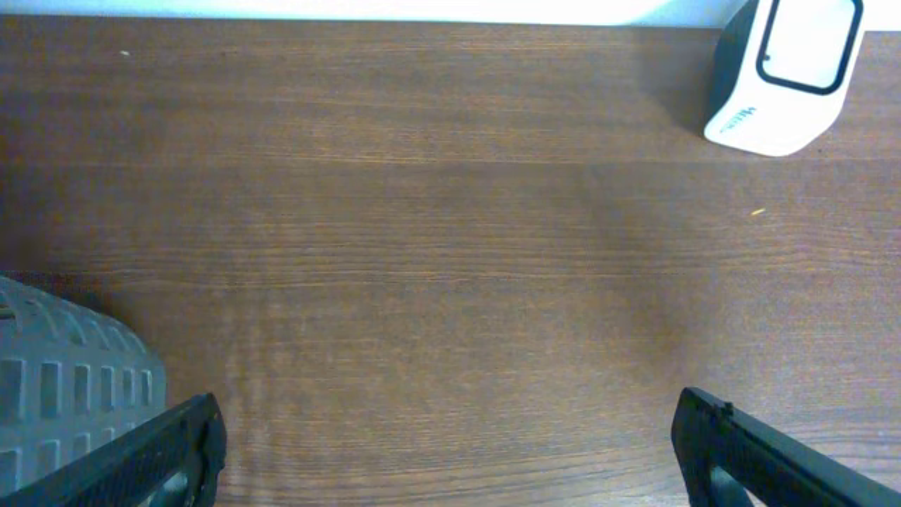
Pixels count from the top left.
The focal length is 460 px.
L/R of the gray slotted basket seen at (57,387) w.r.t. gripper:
left
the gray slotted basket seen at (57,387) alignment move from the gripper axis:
left: 18.3 centimeters / down: 7.6 centimeters
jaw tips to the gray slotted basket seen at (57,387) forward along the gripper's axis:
9.0 centimeters
